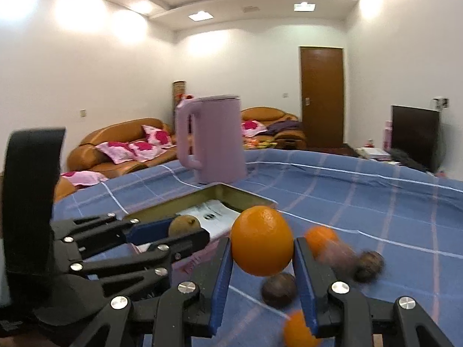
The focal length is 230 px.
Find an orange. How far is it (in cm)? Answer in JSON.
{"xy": [261, 236], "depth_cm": 10.9}
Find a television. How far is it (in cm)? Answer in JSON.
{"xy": [416, 127], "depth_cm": 147.0}
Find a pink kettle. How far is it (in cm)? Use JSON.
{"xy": [217, 159], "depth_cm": 53.8}
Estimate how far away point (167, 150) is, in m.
2.866
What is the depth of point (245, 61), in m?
4.038
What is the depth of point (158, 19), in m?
3.190
